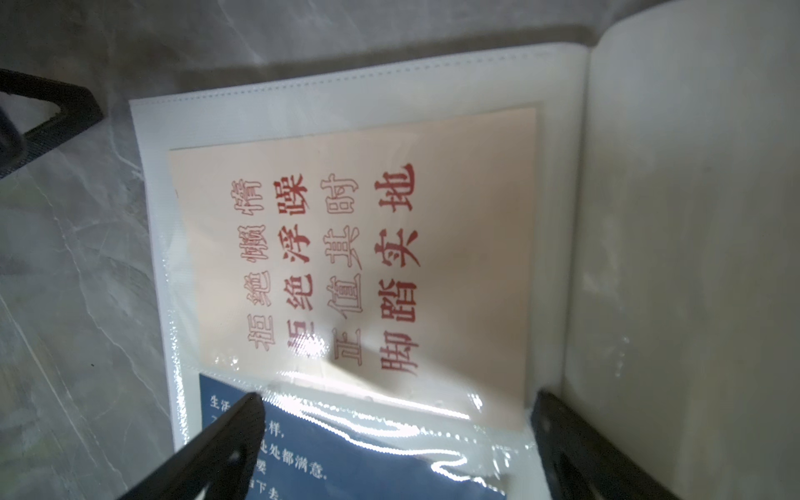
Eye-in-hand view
<question>Set the gripper width for the cream card: how wide is it in millimetres? Return JSON.</question>
<answer>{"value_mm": 87}</answer>
<question>Camera distance of the cream card in millimetres? Return JSON.</question>
<answer>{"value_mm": 92}</answer>
